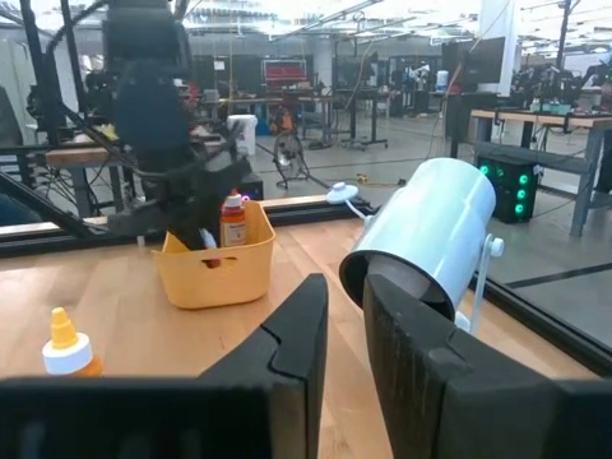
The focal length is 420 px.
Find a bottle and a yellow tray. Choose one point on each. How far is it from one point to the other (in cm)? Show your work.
Bottle: at (72, 361), depth: about 25.4 cm
Yellow tray: at (202, 286), depth: about 46.0 cm
Difference across the image: about 3.2 cm
Depth difference = 46.0 - 25.4 = 20.6 cm
Distance = sqrt(difference across the image^2 + depth difference^2) = sqrt(3.2^2 + 20.6^2) = 20.8 cm
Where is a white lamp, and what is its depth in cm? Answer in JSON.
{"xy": [426, 242], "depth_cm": 34.1}
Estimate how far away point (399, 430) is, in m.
0.078
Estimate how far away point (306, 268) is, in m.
0.580
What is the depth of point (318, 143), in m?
4.471
